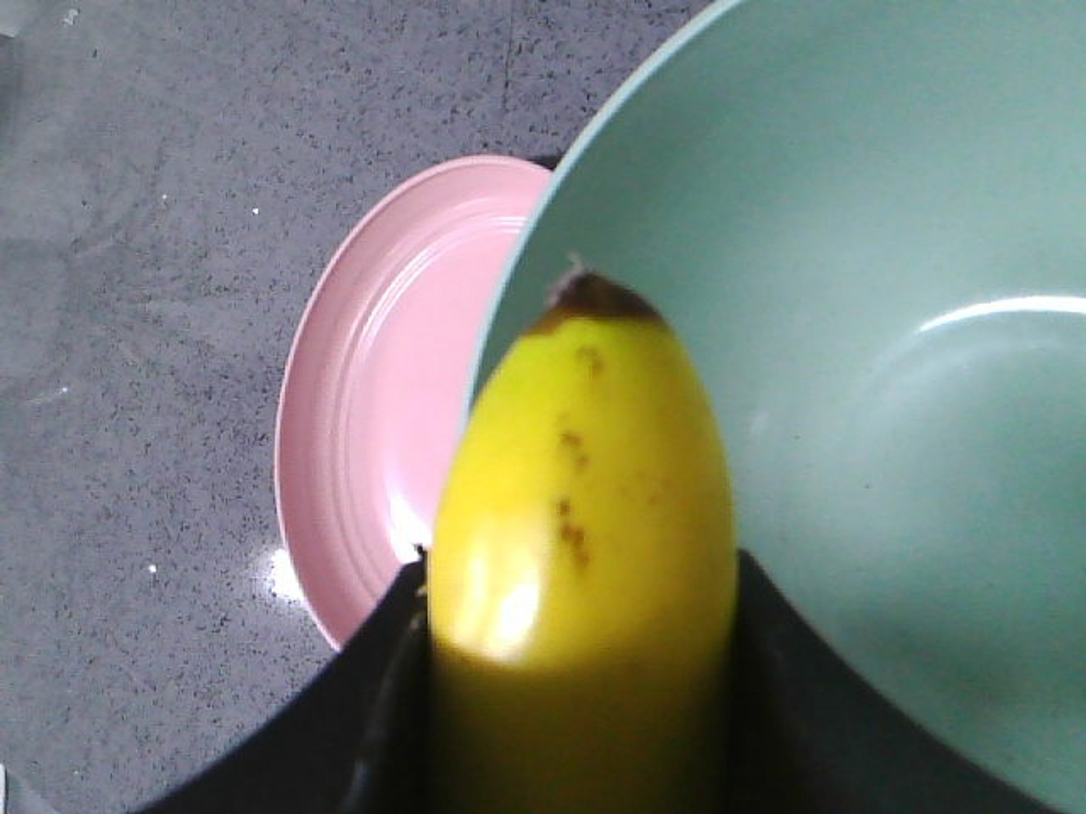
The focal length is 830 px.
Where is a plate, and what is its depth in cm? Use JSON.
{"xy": [391, 331], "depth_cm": 36.8}
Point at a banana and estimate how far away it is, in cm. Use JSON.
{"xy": [582, 568], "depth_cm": 8.7}
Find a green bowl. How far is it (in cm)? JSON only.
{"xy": [839, 185], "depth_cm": 19.7}
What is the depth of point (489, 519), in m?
0.092
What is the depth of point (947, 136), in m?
0.184
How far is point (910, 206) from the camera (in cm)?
19.9
